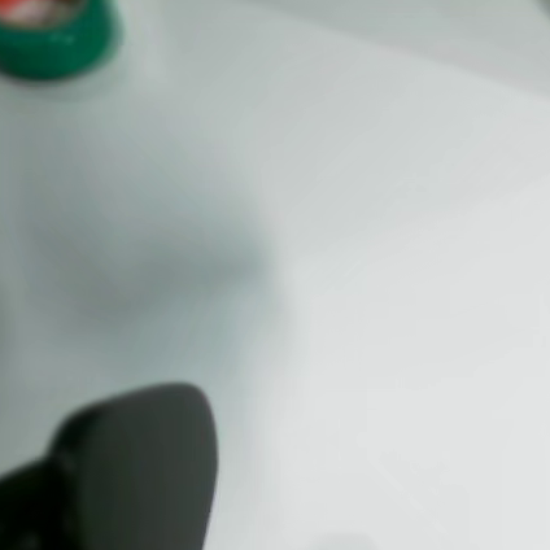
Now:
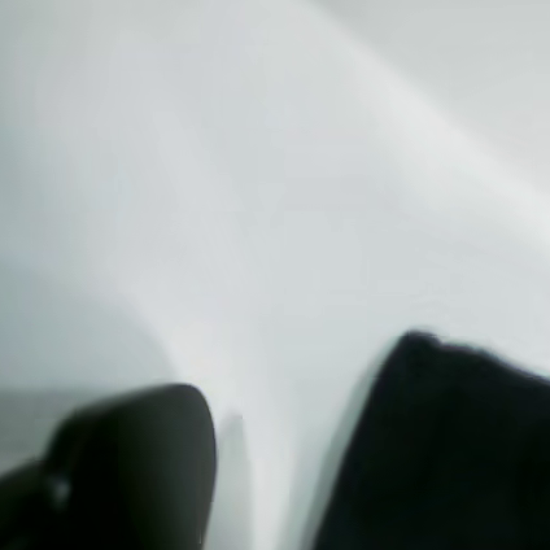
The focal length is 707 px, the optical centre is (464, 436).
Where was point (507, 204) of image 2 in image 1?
out of view
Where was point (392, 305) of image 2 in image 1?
out of view
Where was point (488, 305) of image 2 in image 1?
out of view
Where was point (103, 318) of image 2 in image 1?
out of view
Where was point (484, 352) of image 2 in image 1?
out of view
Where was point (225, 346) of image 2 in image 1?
out of view
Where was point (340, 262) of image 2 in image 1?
out of view
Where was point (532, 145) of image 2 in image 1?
out of view
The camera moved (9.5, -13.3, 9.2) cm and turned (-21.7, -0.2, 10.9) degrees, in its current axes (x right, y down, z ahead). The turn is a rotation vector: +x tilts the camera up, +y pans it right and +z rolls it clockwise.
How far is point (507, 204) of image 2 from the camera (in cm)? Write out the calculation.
Match in image 1: out of view, so can't triangulate
Depth by eye ≈ 13.8 cm
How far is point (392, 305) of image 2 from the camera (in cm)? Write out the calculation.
Match in image 1: out of view, so can't triangulate
Depth by eye ≈ 13.6 cm
